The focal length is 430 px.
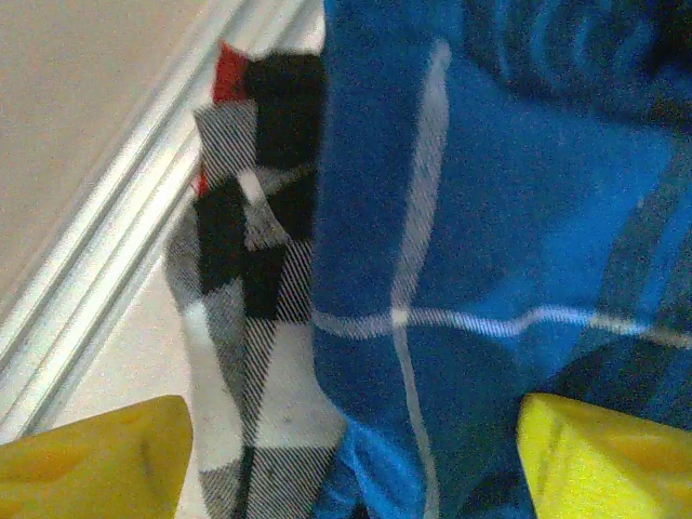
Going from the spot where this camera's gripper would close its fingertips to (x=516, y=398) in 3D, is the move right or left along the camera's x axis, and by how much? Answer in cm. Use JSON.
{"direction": "right", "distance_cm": 3.4}

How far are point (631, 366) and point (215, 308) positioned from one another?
0.292 feet

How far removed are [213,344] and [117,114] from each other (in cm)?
15.2

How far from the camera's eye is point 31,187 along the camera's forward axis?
0.615 ft

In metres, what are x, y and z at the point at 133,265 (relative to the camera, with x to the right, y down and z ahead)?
(-0.097, 0.003, 0.193)

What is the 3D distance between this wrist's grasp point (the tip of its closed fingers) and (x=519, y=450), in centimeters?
3.9

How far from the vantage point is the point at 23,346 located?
184mm

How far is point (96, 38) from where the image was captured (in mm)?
198

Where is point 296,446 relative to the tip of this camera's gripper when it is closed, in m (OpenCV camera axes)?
(-0.013, 0.008, 0.003)

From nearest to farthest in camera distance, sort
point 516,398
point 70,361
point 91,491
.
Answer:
point 91,491
point 516,398
point 70,361

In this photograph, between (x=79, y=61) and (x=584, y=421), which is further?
(x=79, y=61)

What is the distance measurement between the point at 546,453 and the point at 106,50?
234 millimetres

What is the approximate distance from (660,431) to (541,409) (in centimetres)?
1.9

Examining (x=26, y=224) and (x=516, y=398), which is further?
(x=26, y=224)

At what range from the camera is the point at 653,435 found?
0.07 metres

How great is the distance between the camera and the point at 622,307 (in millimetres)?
80

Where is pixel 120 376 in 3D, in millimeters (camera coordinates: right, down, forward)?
(-100, 52, 186)

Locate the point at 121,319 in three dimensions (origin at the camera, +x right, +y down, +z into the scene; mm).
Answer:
(-101, 27, 189)

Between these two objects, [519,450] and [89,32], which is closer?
[519,450]

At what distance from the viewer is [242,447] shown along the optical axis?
0.10 meters

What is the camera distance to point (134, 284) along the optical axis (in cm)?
19.2

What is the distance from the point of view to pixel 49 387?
18.2 cm

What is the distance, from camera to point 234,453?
3.85 inches

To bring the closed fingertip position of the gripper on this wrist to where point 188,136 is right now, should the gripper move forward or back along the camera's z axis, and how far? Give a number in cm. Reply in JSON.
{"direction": "forward", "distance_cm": 11.0}

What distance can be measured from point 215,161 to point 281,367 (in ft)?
0.17

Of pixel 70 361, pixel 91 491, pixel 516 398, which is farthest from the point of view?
pixel 70 361

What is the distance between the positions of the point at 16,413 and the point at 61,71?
153mm
